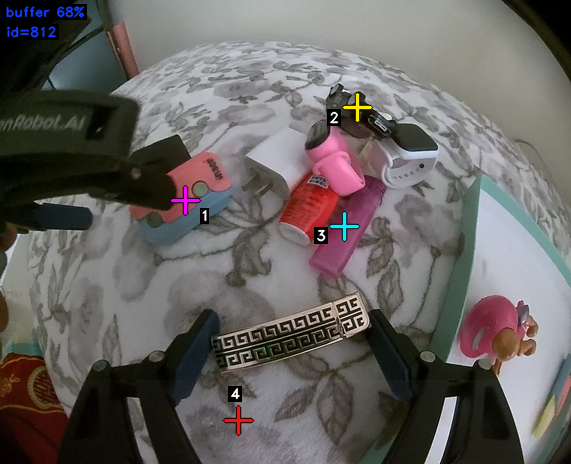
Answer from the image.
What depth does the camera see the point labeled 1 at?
12.8 cm.
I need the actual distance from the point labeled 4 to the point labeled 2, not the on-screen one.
18.6 cm.
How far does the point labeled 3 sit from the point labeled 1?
10.2 cm.
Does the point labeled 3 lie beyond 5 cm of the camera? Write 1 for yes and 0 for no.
1
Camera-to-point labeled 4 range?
9.4 cm.
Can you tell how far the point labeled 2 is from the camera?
9.8 cm.
